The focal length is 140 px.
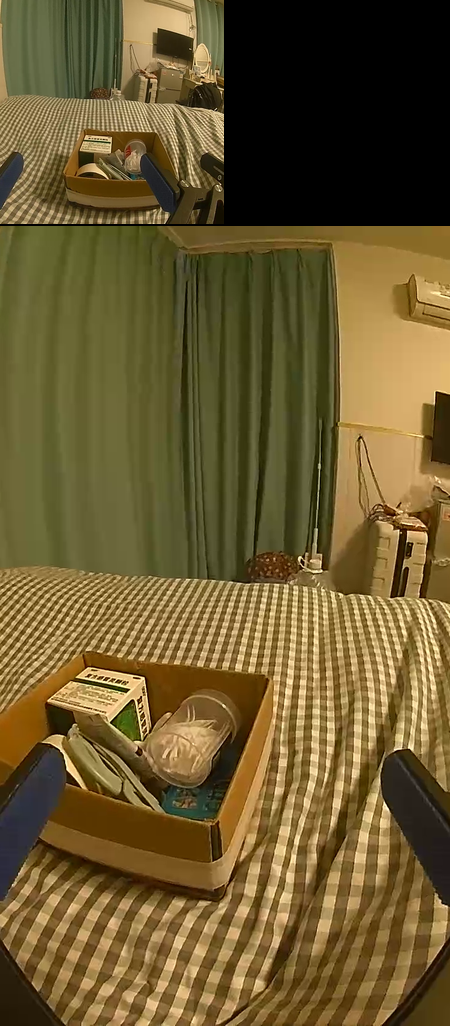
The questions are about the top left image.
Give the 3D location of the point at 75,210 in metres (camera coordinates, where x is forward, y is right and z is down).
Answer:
(0.237, -0.065, 0.208)

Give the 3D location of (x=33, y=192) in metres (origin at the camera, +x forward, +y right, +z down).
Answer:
(0.251, -0.170, 0.188)

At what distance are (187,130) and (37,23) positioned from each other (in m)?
1.40

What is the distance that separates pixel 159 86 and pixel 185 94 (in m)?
0.54

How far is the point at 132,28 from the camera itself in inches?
78.64

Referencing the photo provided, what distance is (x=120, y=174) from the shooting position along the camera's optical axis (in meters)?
0.28

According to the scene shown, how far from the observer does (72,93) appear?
2.32m

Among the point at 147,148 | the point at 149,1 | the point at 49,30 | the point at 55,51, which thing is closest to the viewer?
the point at 147,148

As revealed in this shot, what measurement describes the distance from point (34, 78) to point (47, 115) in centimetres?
76.8

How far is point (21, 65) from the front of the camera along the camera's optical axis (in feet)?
2.91

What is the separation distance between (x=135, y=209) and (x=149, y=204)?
3.6 cm

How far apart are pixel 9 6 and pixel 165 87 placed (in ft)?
6.67

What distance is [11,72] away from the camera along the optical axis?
29.83 inches

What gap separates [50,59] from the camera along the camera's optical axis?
53.69 inches

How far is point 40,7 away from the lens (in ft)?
3.22

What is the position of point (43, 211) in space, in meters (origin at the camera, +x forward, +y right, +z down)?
(0.205, -0.124, 0.199)

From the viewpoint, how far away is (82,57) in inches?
84.97

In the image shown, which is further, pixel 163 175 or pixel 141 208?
pixel 141 208

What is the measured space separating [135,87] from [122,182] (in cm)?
203.0

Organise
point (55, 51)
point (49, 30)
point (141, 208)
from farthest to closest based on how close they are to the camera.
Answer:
point (55, 51) > point (49, 30) > point (141, 208)

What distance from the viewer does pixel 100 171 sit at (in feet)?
0.87

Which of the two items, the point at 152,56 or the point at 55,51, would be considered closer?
the point at 55,51
